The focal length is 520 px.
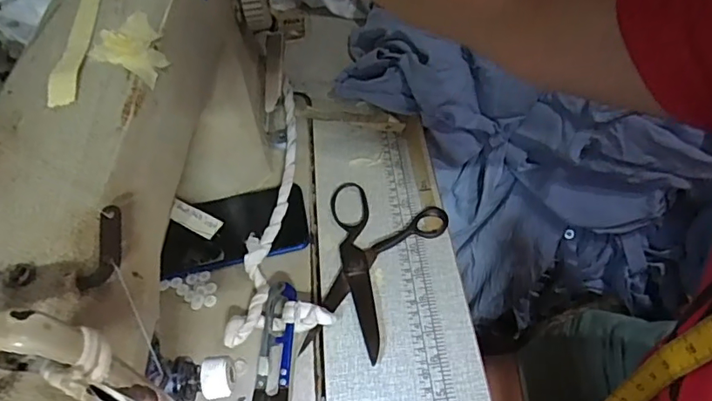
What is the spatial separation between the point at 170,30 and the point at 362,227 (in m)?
0.22

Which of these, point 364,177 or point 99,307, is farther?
point 364,177

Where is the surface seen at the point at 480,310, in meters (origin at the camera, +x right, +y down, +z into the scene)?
(0.155, 0.137, 0.634)

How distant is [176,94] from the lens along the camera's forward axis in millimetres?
309

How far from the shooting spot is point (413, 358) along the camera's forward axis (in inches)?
14.63

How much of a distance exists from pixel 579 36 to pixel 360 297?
0.789 feet

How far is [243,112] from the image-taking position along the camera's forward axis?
0.46m

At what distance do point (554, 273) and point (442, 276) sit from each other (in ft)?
0.83

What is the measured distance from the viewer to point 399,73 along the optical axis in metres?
0.55

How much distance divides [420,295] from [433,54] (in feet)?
0.83

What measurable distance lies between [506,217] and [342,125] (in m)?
0.21

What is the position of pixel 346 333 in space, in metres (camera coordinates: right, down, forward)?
(-0.007, 0.101, 0.391)

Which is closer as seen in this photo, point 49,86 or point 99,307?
point 99,307

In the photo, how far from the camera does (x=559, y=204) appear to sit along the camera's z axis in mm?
551

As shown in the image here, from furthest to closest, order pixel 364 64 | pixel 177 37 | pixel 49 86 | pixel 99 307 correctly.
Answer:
1. pixel 364 64
2. pixel 177 37
3. pixel 49 86
4. pixel 99 307

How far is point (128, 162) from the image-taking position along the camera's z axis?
0.795 ft

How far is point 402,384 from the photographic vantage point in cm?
36.1

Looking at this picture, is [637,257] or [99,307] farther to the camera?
[637,257]

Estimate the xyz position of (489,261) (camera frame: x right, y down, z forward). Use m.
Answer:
(0.158, 0.073, 0.607)

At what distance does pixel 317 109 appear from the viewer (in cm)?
56.6

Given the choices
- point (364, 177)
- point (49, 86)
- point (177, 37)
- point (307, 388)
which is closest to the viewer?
point (49, 86)

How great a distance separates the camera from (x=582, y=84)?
363mm
